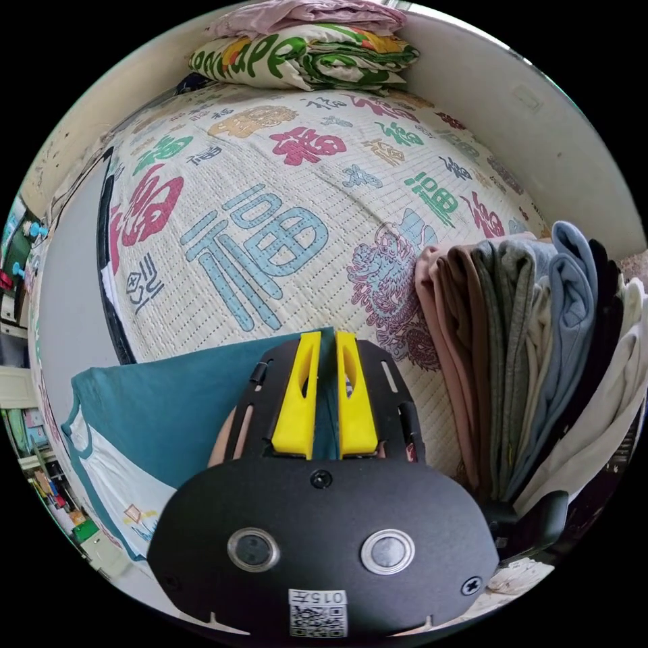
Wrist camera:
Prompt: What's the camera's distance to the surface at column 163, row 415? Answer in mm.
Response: 156 mm

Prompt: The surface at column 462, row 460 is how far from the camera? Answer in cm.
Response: 20.6 cm

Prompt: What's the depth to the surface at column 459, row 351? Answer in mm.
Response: 189 mm

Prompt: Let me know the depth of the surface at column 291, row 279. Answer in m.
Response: 0.203 m

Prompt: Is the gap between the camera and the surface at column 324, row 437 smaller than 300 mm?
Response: Yes

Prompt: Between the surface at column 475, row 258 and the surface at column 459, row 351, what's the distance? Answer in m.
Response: 0.108 m

